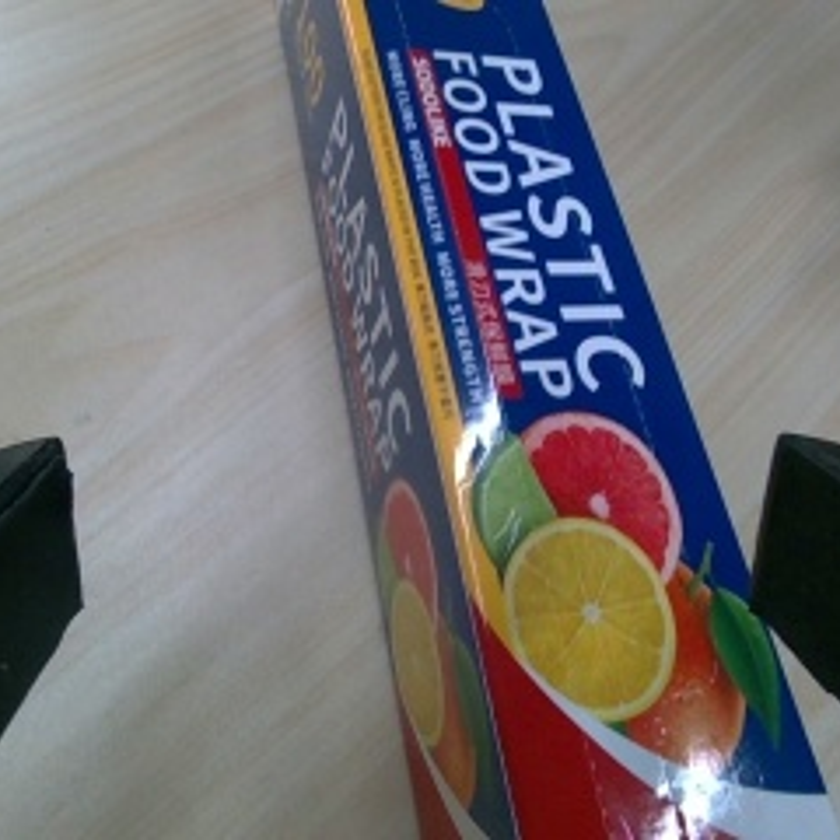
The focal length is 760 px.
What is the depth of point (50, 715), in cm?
14.9
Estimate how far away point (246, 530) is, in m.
0.17
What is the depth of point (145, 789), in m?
0.15
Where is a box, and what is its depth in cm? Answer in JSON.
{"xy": [600, 715], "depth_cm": 11.5}
